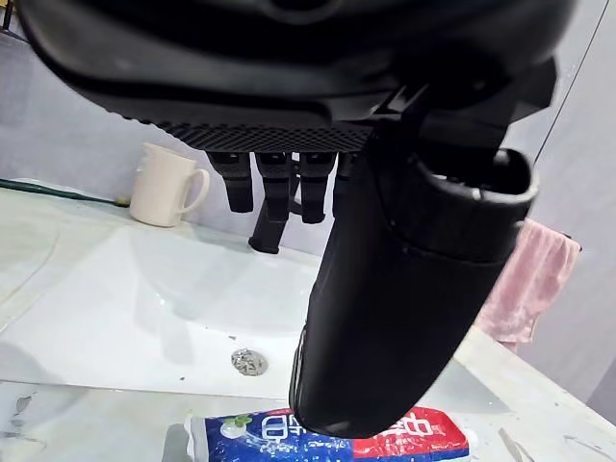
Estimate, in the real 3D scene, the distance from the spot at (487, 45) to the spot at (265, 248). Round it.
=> 54 centimetres
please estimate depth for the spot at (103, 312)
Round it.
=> 30 centimetres
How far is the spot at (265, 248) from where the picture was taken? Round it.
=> 56 centimetres
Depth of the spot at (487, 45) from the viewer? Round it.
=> 4 centimetres
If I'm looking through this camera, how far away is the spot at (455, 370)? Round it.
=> 40 centimetres
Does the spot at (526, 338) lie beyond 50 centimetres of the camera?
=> Yes
